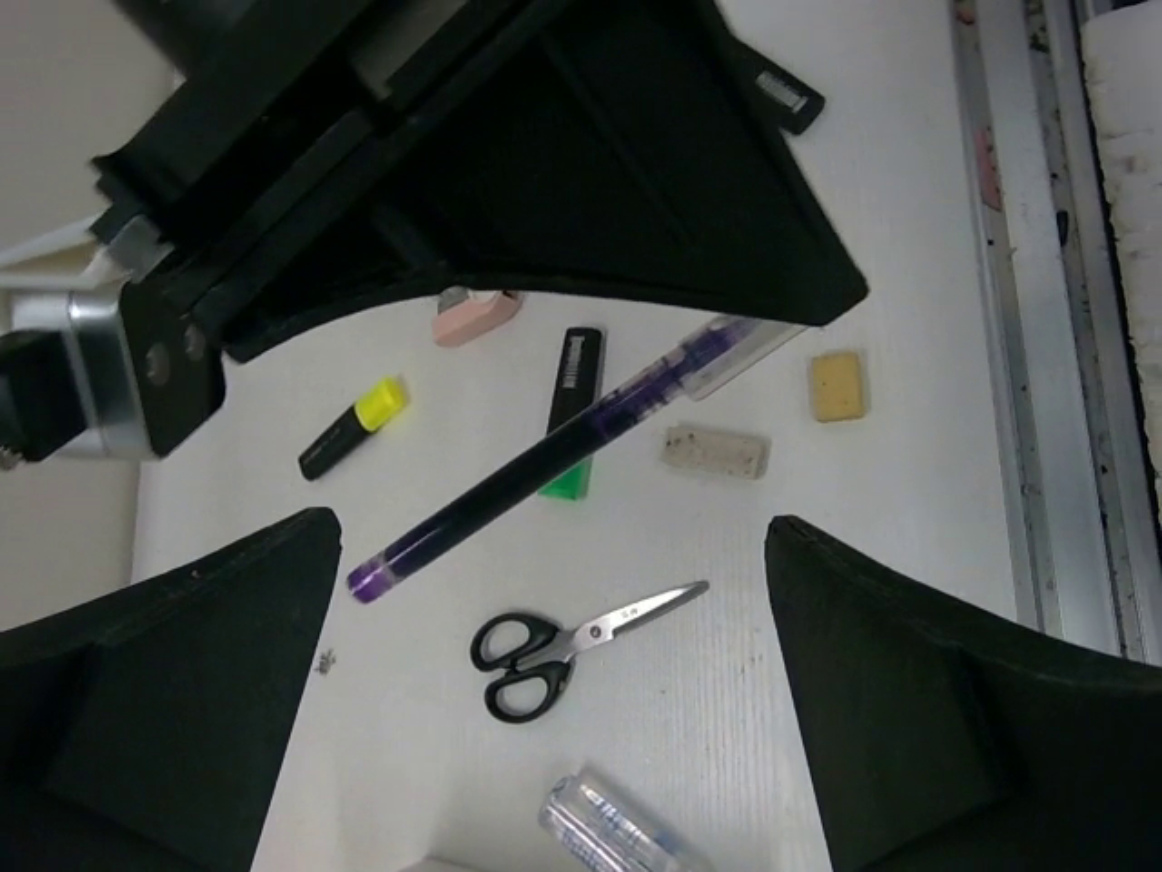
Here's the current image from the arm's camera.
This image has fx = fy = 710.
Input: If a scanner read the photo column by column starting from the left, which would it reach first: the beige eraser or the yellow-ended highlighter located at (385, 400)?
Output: The yellow-ended highlighter.
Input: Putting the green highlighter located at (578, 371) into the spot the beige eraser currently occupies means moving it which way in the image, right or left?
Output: Right.
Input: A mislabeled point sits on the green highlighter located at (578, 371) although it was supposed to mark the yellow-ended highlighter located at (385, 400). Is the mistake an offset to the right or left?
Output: Right.
